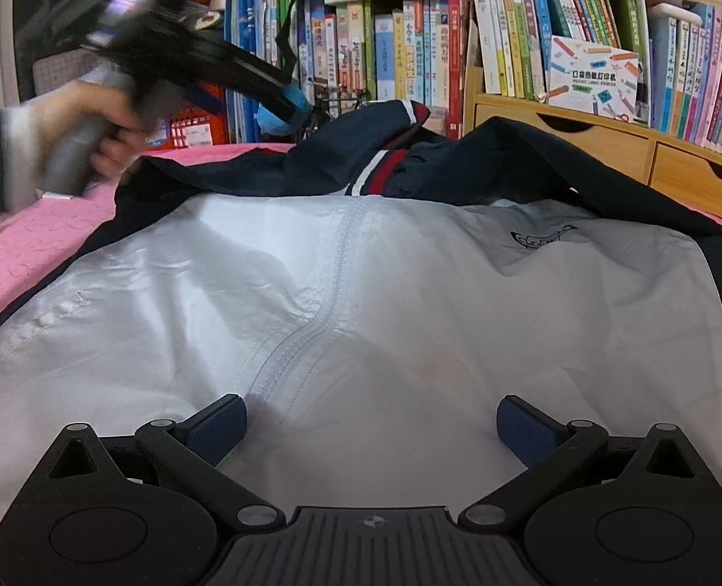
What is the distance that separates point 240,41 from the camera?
47.9 cm

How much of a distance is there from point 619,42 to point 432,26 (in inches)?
10.19

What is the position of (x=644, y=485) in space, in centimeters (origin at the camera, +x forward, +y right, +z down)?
(5.1, 5.2, 3.5)

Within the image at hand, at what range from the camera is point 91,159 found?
193mm

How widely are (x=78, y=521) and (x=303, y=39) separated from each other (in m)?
0.597

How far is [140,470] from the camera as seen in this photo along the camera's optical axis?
74 mm

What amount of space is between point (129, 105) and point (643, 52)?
0.564 m

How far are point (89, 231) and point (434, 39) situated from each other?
18.88 inches

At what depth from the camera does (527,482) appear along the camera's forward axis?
2.42 inches

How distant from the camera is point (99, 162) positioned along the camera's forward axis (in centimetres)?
19.7

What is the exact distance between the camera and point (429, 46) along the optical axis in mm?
444

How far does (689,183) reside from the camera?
1.128 ft

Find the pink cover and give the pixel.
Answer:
[5,257]

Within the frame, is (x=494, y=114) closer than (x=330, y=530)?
No

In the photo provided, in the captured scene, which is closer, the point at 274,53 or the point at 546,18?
the point at 546,18

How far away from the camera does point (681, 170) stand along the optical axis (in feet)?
1.128

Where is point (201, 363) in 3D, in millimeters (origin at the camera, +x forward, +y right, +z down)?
(160, -70, 30)

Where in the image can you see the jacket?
[365, 314]
